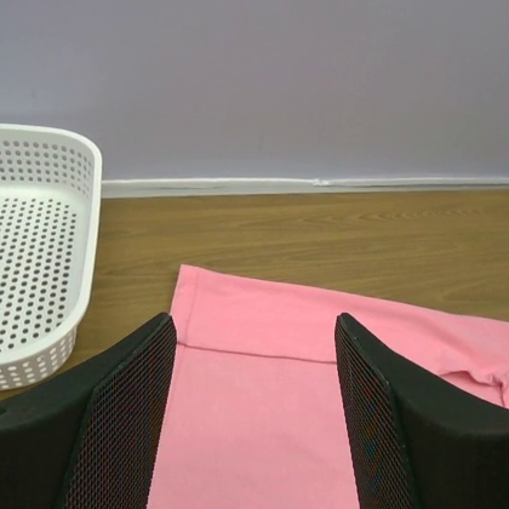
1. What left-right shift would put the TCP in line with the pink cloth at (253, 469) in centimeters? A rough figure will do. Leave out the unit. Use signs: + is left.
1
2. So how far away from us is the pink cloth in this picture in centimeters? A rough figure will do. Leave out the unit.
43
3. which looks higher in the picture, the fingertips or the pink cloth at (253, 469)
the fingertips
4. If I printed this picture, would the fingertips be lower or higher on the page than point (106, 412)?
higher
